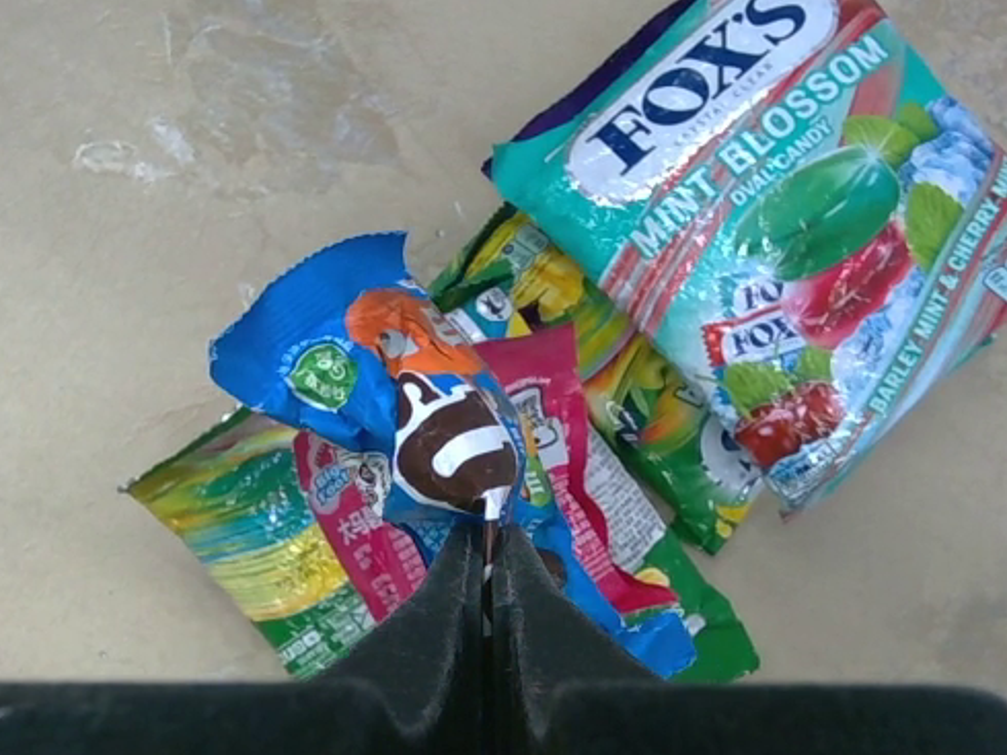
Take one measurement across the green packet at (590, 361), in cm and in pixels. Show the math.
True size: about 14.3 cm
Endpoints: (467, 247), (747, 507)
Apparent size = sqrt((747 - 467)^2 + (507 - 247)^2) = 382 px
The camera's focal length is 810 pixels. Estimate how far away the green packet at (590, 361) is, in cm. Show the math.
Distance from the camera = focal length * true size / apparent size = 810 * 14.3 / 382 = 30.3 cm
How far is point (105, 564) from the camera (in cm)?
27.5
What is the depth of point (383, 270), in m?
0.155
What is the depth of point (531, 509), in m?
0.162
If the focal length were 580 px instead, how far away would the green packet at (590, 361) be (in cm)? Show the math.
Distance from the camera = focal length * true size / apparent size = 580 * 14.3 / 382 = 21.7 cm
